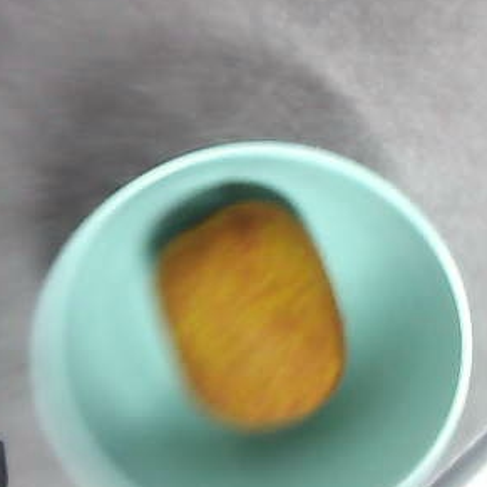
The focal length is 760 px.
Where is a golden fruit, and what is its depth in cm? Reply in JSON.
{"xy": [250, 313], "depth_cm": 22.5}
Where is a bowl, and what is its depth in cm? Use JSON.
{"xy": [412, 419], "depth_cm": 23.5}
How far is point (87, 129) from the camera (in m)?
0.252
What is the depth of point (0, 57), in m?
0.245
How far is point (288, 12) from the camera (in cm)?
24.6
